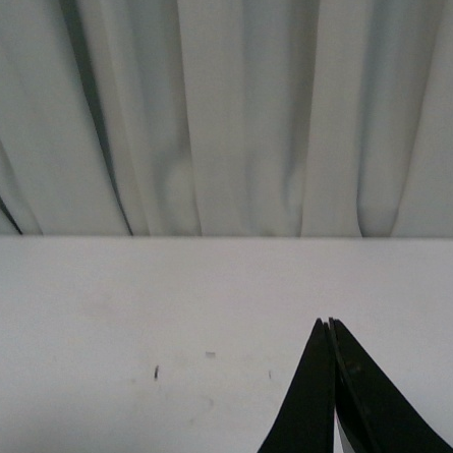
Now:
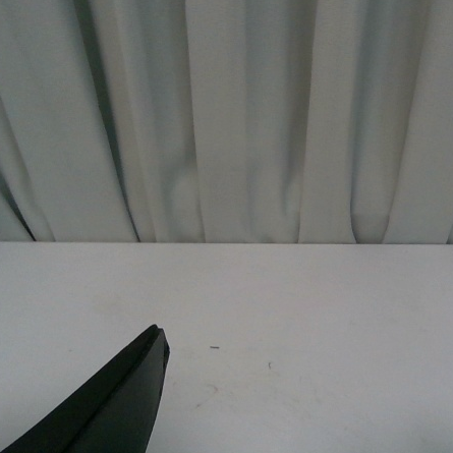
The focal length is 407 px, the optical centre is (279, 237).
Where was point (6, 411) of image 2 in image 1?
out of view
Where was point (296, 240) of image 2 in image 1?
[298, 234]
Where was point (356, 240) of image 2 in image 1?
[362, 234]
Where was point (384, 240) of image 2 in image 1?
[392, 234]
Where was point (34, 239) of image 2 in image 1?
[20, 233]
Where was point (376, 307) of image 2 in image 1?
[384, 309]
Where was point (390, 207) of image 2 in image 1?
[399, 199]
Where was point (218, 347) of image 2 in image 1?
[214, 353]
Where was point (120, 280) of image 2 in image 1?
[110, 278]
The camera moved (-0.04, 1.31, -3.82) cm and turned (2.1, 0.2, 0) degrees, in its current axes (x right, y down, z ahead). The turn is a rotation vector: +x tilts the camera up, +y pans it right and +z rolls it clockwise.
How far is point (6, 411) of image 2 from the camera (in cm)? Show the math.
In image 1: out of view, so can't triangulate
Estimated depth: about 37.7 cm
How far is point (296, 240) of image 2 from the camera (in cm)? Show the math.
In image 1: (298, 234)
Lens distortion: small
Corrected for the turn = (298, 234) rotated by (-2.1, -0.2, 0) degrees = (297, 249)
Shift in y = 249 - 240 = 9 px, too small to triangulate
Estimated depth: about 62.5 cm
